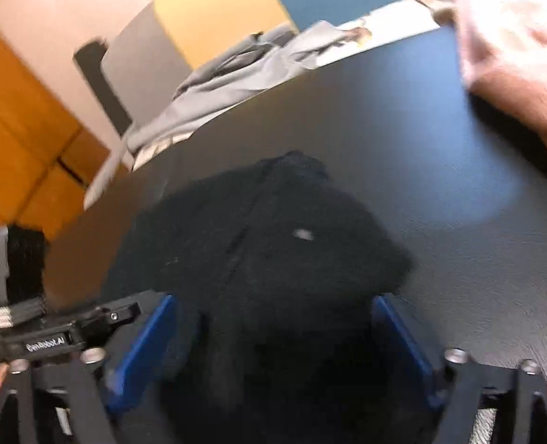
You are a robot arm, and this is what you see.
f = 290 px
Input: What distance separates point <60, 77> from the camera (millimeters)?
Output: 1083 millimeters
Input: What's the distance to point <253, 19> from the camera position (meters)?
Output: 0.740 meters
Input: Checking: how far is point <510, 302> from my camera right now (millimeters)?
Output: 113 millimeters
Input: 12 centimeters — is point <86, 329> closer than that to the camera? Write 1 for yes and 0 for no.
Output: 0
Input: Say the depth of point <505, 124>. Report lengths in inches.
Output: 6.7 inches
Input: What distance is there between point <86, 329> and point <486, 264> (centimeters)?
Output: 25.6 centimeters
